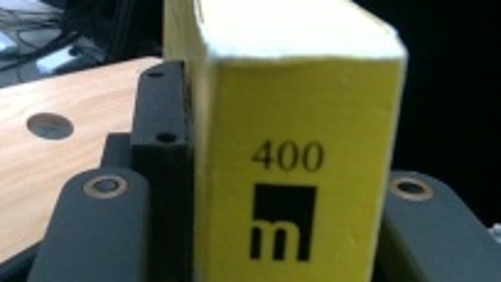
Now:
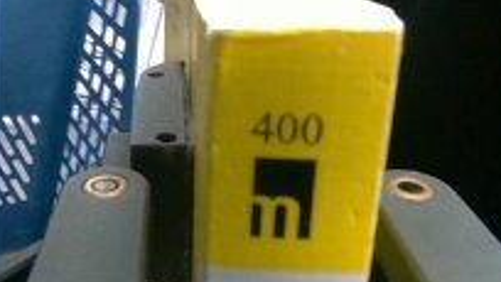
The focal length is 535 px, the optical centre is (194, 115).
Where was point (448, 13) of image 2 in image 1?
out of view
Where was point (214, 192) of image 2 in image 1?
moved
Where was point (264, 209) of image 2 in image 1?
moved
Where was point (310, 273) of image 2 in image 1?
moved
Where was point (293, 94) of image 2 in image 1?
moved
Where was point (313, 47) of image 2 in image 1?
moved
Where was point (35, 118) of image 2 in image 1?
out of view
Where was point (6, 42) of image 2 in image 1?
out of view
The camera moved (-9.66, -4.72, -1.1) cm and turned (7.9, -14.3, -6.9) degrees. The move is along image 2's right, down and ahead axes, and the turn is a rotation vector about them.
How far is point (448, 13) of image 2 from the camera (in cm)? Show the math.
Same point in image 1: out of view, so can't triangulate
Depth by eye ~ 146.3 cm
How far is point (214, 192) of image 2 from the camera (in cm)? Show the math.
Same point in image 1: it moved, so can't triangulate
Depth by eye ~ 6.2 cm
